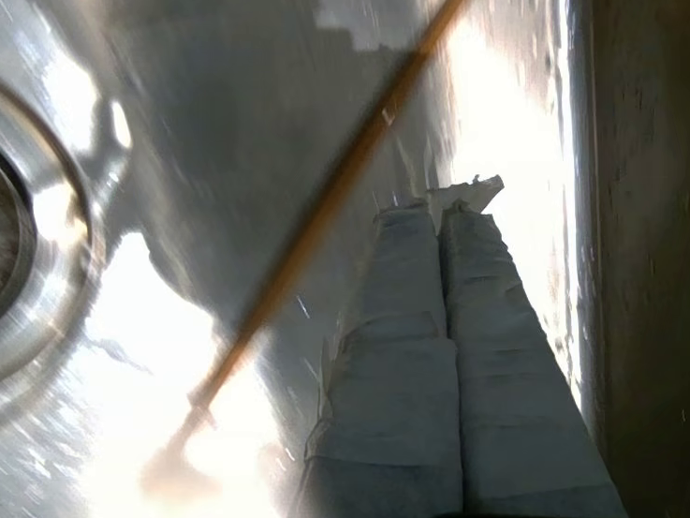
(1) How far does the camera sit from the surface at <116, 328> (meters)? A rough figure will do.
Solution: Around 0.22 meters.
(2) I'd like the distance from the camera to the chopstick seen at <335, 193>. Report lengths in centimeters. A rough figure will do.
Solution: 22 centimeters or so.
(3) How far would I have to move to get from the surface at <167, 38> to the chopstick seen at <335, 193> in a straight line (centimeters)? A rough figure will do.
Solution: Close to 8 centimeters.
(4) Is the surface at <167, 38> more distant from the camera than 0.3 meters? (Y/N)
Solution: N
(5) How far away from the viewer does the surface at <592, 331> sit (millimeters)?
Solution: Its depth is about 251 millimeters.
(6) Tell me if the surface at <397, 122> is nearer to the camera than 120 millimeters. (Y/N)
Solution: N
